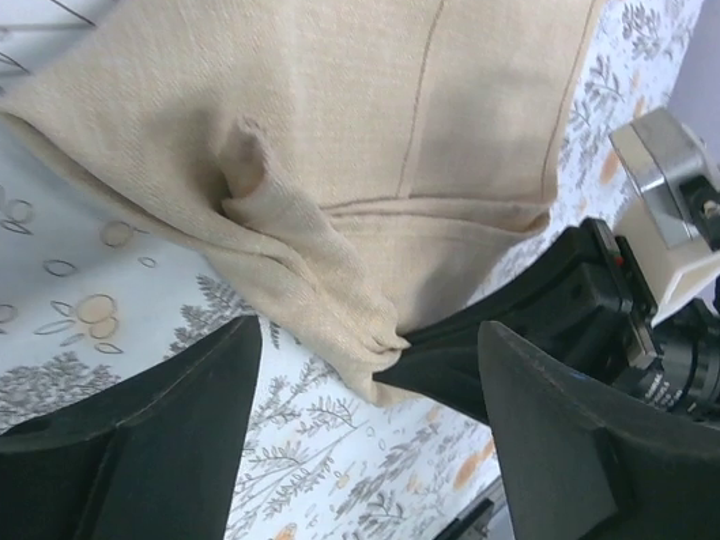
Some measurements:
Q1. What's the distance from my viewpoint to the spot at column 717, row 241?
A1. approximately 0.19 m

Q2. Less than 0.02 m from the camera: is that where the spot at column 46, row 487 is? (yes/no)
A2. no

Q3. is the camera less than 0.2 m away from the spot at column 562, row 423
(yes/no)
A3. yes

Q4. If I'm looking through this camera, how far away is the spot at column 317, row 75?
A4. approximately 0.19 m

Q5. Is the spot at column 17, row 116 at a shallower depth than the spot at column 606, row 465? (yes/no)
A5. no

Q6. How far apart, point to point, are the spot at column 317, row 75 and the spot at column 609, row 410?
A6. approximately 0.15 m

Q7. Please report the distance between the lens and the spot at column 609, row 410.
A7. approximately 0.08 m

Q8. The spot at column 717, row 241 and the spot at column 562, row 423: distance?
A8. approximately 0.15 m

